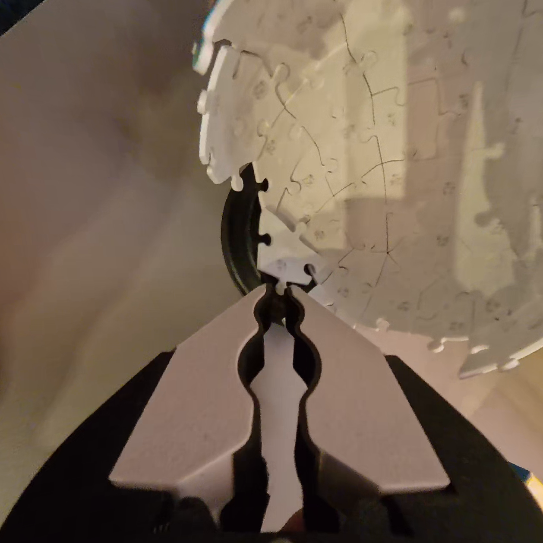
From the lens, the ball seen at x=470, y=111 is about 4.2 inches away.
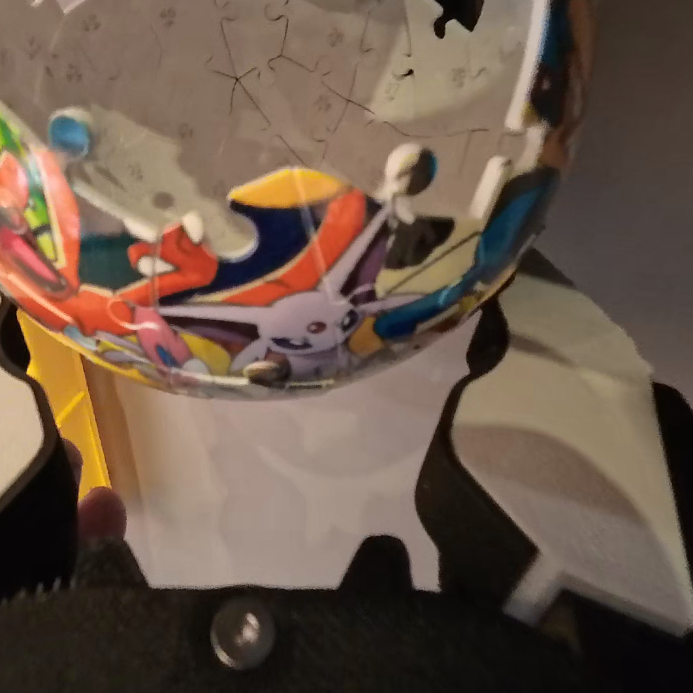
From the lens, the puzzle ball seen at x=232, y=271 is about 2.3 inches away.
